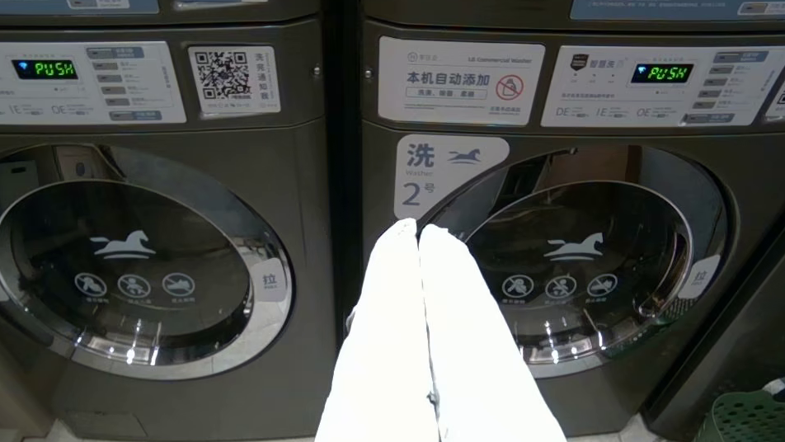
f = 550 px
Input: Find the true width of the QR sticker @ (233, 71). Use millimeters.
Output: about 98 millimeters
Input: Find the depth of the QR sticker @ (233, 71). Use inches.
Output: about 25.9 inches
